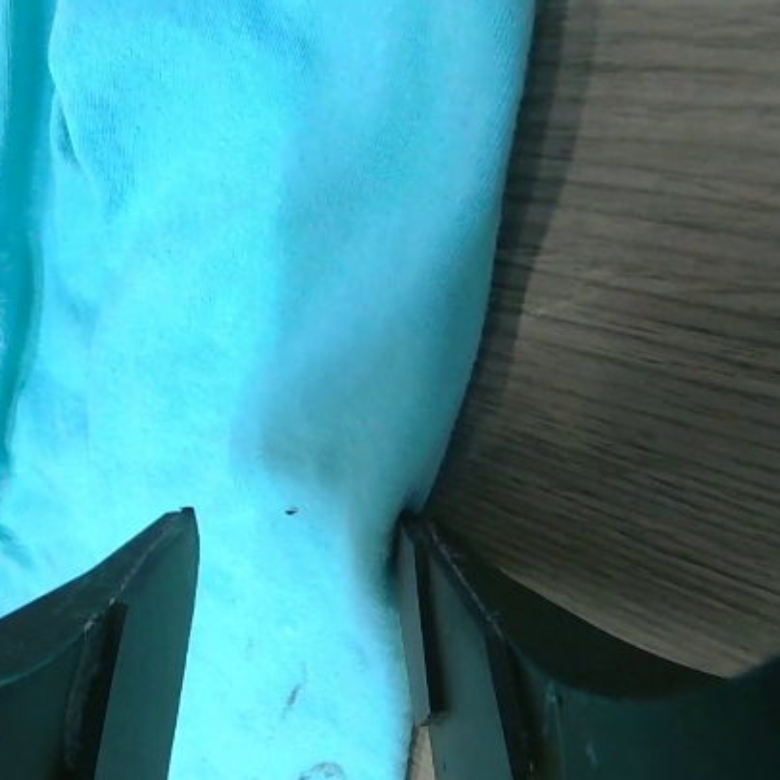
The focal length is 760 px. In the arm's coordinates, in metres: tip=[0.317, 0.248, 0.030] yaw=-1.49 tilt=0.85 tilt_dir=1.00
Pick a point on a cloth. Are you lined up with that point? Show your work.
Cloth: pixel (218, 193)
Going straight down, the gripper lands at: (339, 509)
Error right in the image ≈ -0.031 m
Error up in the image ≈ 0.062 m
Image right, in the arm's axes = (cos(yaw), sin(yaw)) = (cos(-1.49), sin(-1.49)) = (0.081, -0.997)
Image up, in the arm's axes = (-sin(yaw), cos(yaw)) = (0.997, 0.081)
Move = error right * image right + error up * image up = -0.031 * (0.081, -0.997) + 0.062 * (0.997, 0.081) = (0.059, 0.036) m
New position = tip + move = (0.317, 0.248) + (0.059, 0.036) = (0.376, 0.284) m
Distance to move = sqrt(0.059^2 + 0.036^2) = 0.069 m
Lined up (within 0.02 m)? 0.069 >= 0.02, so no
